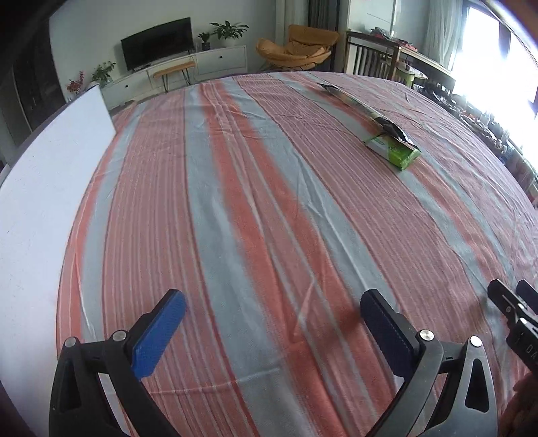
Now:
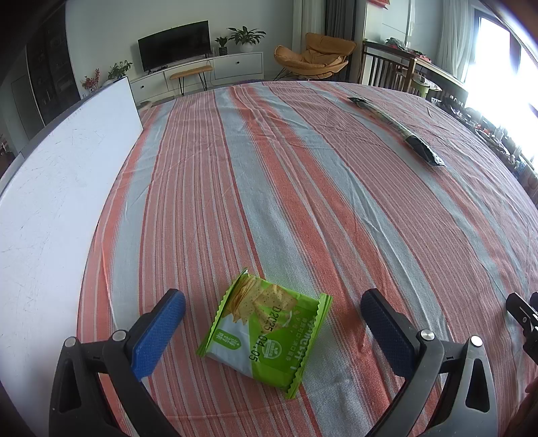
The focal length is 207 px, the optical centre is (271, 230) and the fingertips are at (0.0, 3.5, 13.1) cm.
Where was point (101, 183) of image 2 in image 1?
[75, 186]
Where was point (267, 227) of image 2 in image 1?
[208, 218]
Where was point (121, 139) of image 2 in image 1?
[94, 144]
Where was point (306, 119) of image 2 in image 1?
[266, 110]
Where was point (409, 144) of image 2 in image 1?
[375, 128]
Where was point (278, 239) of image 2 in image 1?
[217, 229]
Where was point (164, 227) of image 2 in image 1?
[124, 224]
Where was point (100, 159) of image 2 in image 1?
[74, 166]
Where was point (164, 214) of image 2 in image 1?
[124, 212]
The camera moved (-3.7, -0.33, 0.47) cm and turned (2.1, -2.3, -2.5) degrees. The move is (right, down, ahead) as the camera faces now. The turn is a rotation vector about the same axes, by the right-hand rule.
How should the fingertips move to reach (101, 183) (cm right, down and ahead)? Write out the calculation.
In image 1: (75, 186)
Lens distortion: too large to triangulate
Estimated depth ≈ 15.6 cm
Right of the camera ≈ -17.6 cm
Down from the camera ≈ -5.0 cm
From the fingertips = (right, down, depth) - fingertips = (-17.6, -5.0, 15.6) - (0.0, 3.5, 13.1) = (-17.6, -8.5, 2.5) cm
If I closed now, would that point be between the fingertips? no
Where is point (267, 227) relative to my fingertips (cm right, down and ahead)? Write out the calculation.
In image 1: (208, 218)
Lens distortion: small
With the camera's turn undone = (208, 218) rotated by (-2.1, 2.3, 2.5) degrees = (217, 223)
Shift in x = 217 - 267 = -50 px
Pixels from centre = 217 - 271 = -54 px
Depth = (focal length × move right - pixels from centre × move ahead) / shift = (207 × (-3.7) - (-54) × 0.47) / (-50) = (-765.9 - (-25.38)) / (-50) = -740.52 / (-50) = 14.8 cm
Right of the camera = (x - centre x) × depth / focal length = (267 - 271) × 14.8 / 207 = -0.3 cm
Down from the camera = (y - centre y) × depth / focal length = (227 - 230) × 14.8 / 207 = -0.2 cm
From the fingertips = (right, down, depth) - fingertips = (-0.3, -0.2, 14.8) - (0.0, 3.5, 13.1) = (-0.3, -3.7, 1.7) cm
If I closed now, would that point be between the fingertips? no
